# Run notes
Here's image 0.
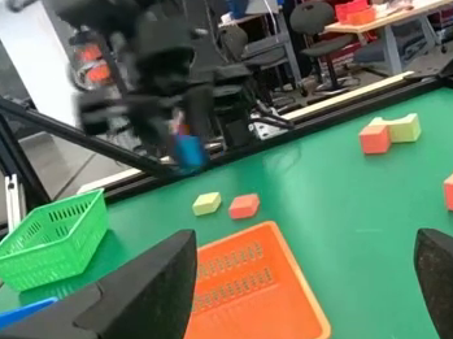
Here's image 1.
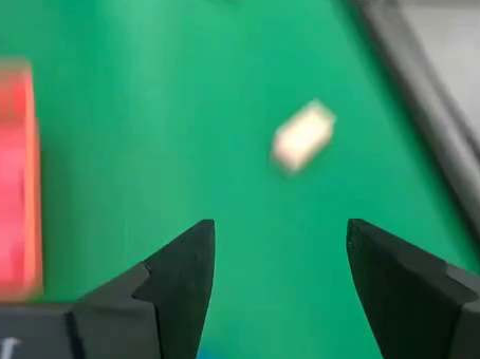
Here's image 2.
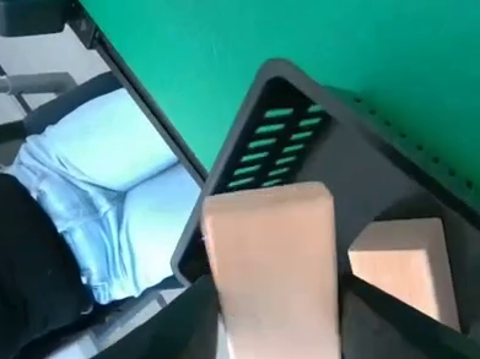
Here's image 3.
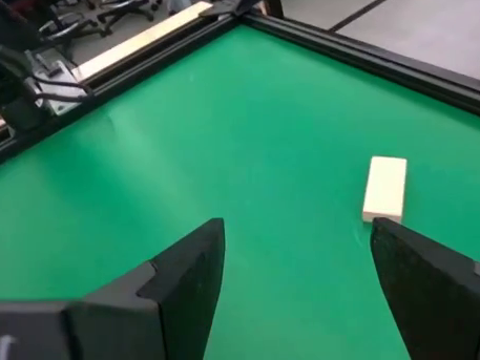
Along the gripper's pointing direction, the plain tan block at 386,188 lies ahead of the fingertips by 15.9 cm.
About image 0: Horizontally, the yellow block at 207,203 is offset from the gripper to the left.
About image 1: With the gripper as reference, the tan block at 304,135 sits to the right.
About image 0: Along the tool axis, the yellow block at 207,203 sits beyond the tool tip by 39.8 cm.
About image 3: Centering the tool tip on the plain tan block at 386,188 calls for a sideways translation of 9.0 cm to the right.
